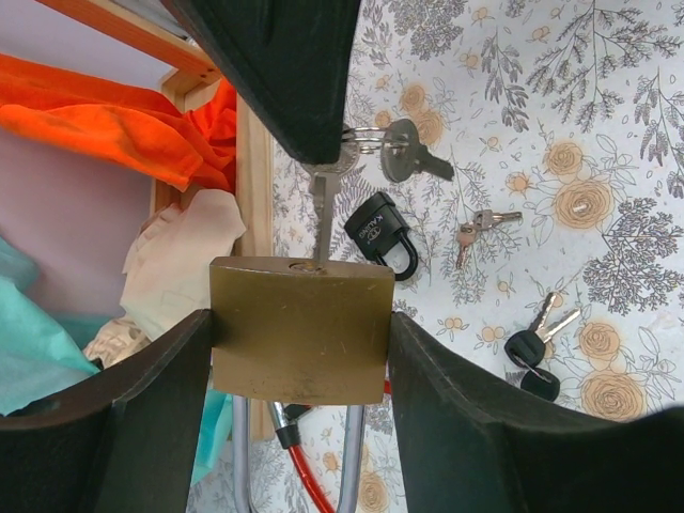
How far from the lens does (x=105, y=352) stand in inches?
22.22

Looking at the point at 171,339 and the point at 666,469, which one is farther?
the point at 171,339

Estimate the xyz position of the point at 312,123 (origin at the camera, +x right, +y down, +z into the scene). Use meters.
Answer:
(-0.008, -0.036, 0.124)

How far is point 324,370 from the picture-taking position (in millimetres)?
143

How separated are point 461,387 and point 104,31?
0.704 m

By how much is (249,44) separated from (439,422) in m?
0.097

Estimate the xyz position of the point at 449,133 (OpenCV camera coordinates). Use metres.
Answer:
(0.104, -0.120, 0.458)

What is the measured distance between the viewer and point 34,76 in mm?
499

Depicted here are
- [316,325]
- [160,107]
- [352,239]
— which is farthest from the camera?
[160,107]

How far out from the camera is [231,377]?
144 mm

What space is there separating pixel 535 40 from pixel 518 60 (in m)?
0.020

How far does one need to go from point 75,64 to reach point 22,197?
0.247 m

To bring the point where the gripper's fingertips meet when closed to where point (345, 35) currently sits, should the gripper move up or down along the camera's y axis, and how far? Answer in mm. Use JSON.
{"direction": "up", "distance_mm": 78}

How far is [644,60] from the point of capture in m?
0.362

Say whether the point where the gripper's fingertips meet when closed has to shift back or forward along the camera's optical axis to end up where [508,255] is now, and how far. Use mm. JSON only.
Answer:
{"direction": "forward", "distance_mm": 255}

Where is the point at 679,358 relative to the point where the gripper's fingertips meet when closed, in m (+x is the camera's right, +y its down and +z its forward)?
(0.239, 0.048, 0.173)

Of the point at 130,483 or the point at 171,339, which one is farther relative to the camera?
the point at 171,339

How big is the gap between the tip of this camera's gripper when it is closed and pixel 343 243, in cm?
37.5

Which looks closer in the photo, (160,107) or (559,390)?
(559,390)

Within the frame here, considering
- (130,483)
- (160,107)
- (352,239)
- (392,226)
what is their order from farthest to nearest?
(160,107), (352,239), (392,226), (130,483)

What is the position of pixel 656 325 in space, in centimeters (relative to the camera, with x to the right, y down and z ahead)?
(21.8, 4.8, 33.2)

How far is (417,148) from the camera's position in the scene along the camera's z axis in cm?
15.1

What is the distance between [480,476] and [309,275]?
76 mm

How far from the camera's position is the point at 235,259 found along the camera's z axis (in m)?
0.144

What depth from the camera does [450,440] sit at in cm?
8.3

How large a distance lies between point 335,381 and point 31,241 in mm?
628

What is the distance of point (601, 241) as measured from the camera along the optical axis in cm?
36.1
